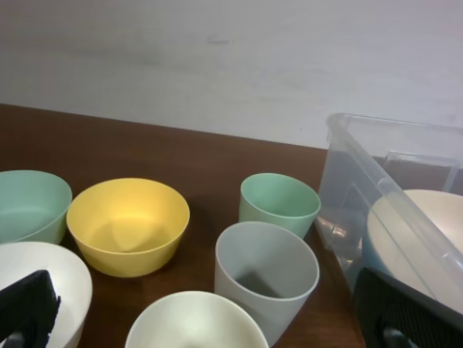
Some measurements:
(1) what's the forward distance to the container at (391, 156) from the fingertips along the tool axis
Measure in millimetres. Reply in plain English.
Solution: Depth-wise, along the approach, the container at (391, 156) lies in front of the fingers by 289 mm.
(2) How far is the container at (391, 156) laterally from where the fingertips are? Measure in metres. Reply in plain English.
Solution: I need to move sideways to line up with the container at (391, 156), and the move is 0.228 m right.
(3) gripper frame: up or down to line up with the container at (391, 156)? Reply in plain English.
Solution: In the gripper's frame, pointing straight at the container at (391, 156) requires the gripper to move down.
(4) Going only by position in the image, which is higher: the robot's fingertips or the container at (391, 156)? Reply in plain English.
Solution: The container at (391, 156) is higher in the image.
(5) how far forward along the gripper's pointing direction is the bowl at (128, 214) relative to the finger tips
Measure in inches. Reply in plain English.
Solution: Ignoring sideways offset, the bowl at (128, 214) is ahead of the fingertips along the gripper's axis by 9.5 in.
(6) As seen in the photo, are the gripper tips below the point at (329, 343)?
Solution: No.
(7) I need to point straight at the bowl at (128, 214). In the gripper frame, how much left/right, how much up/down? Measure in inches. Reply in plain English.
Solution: The in-plane displacement from the gripper axis to the bowl at (128, 214) amounts to 3.7 in left and 5.2 in down.
